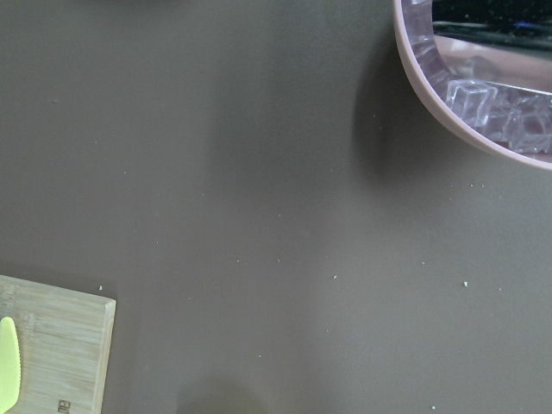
Q: Is distance camera to the point at (x=3, y=81) smaller than 530 mm?
A: Yes
Q: Find the distance between the point at (x=3, y=142) and the point at (x=379, y=122). Report lengths in mm. Leave out the unit.
A: 313
Q: Depth of the point at (x=392, y=185) from the viewer (mm)? Leave out the unit.
A: 310
Q: How far away does the point at (x=3, y=142) sit from the point where this was shot (mm)? Leave out the unit.
A: 338
Q: Need depth of the point at (x=374, y=19) from the camera. Report lengths in mm. Leave out the unit.
A: 308
